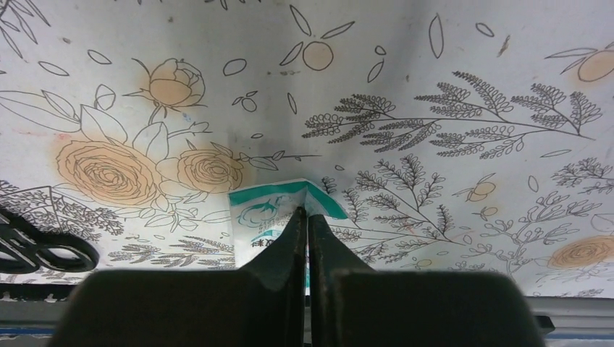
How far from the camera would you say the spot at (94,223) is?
around 15.2 cm
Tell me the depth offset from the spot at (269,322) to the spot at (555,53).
around 5.1 cm
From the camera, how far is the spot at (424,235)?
around 16.9 cm
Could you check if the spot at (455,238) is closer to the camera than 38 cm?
yes
